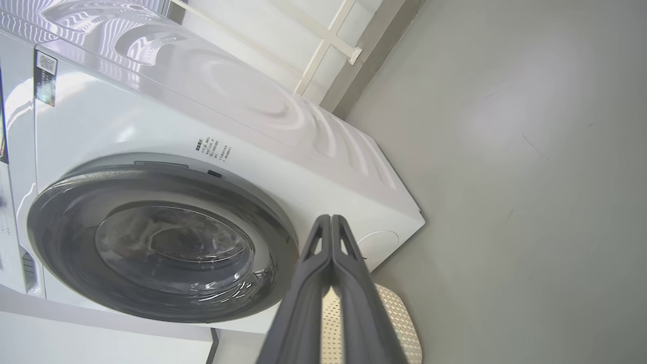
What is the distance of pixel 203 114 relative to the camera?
13.81 inches

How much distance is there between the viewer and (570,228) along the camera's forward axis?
324 millimetres

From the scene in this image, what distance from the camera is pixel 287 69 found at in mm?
1060

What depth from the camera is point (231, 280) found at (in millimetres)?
557

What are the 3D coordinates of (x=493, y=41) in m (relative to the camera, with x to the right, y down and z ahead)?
(0.395, -0.324, 0.560)

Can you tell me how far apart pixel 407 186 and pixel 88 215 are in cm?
63.8

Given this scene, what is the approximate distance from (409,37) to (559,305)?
91.8cm

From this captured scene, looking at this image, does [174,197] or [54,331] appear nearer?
[174,197]

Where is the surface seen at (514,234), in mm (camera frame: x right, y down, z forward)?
(301, 85, 384)

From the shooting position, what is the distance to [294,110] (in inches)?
22.52

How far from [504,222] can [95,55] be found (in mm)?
644

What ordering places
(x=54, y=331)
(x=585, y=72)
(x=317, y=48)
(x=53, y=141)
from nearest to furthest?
1. (x=53, y=141)
2. (x=585, y=72)
3. (x=317, y=48)
4. (x=54, y=331)

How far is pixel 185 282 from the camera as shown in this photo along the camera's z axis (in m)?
0.564

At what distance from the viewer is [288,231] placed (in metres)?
0.414

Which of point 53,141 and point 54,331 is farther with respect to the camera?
point 54,331

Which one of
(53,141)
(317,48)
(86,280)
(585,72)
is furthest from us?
(317,48)

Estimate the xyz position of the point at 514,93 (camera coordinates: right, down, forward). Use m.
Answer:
(0.370, -0.170, 0.470)

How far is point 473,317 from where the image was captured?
393 mm

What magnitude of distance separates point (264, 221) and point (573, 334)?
0.429 m

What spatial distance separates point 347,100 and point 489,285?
85.0 centimetres

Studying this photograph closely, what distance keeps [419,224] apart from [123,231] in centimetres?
55.7

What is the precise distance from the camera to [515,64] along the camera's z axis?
0.489m
